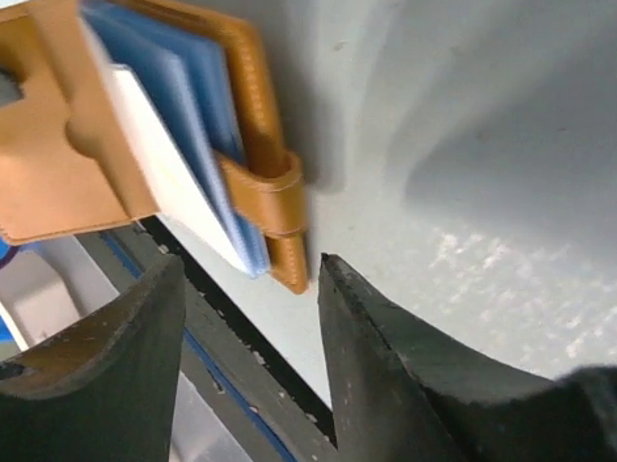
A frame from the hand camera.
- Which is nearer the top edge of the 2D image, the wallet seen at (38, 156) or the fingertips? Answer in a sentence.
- The wallet seen at (38, 156) is nearer the top of the 2D image than the fingertips.
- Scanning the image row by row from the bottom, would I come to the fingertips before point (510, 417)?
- No.
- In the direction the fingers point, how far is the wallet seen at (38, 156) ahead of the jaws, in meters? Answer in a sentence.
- Ignoring sideways offset, the wallet seen at (38, 156) is ahead of the fingertips along the approach axis by 0.07 meters.
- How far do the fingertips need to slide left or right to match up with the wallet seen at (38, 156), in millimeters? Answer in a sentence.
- Lining my fingers up with the wallet seen at (38, 156) takes a sideways move of 81 millimeters left.
